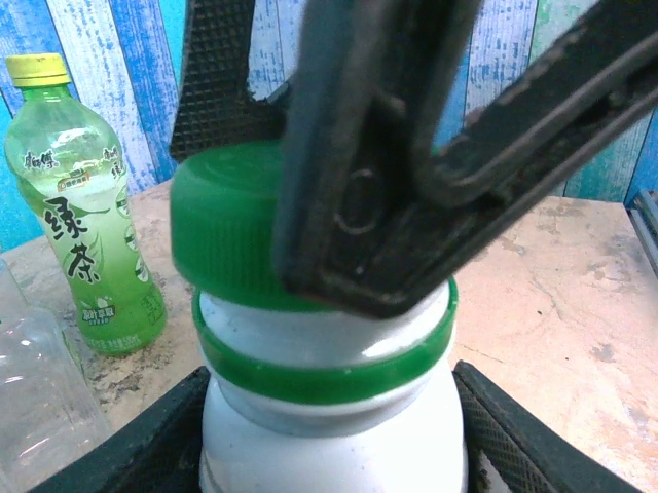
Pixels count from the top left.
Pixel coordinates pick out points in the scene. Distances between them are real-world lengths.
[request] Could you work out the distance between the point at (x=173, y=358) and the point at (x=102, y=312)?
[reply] 0.064 meters.
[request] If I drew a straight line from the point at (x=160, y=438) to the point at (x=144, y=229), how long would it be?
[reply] 0.521 meters.
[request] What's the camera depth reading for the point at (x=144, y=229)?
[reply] 0.534 meters.
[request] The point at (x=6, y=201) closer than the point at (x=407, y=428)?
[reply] No.
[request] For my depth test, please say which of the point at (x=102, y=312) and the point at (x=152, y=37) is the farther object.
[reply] The point at (x=152, y=37).
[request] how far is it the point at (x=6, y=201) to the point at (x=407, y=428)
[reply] 0.616 meters.
